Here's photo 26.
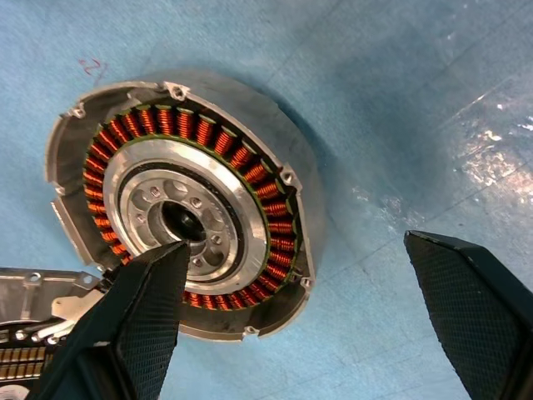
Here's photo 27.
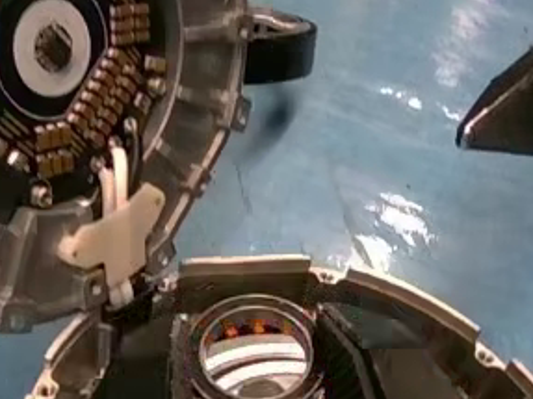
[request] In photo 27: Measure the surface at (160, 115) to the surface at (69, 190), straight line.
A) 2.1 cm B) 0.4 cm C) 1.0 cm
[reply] A) 2.1 cm
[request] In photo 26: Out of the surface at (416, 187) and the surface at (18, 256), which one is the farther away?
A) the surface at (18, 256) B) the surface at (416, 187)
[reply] A) the surface at (18, 256)
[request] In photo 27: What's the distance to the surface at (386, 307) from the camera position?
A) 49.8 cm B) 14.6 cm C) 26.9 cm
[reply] B) 14.6 cm
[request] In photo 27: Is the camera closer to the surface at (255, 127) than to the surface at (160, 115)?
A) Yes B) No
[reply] B) No
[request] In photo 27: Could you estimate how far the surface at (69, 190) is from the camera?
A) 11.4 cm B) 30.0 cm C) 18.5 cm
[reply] A) 11.4 cm
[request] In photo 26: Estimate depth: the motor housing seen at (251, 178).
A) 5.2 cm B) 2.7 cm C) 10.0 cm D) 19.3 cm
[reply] C) 10.0 cm
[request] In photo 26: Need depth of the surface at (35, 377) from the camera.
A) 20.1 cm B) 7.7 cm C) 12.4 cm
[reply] C) 12.4 cm
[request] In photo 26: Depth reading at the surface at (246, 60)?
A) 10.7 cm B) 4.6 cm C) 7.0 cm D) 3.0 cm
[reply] A) 10.7 cm
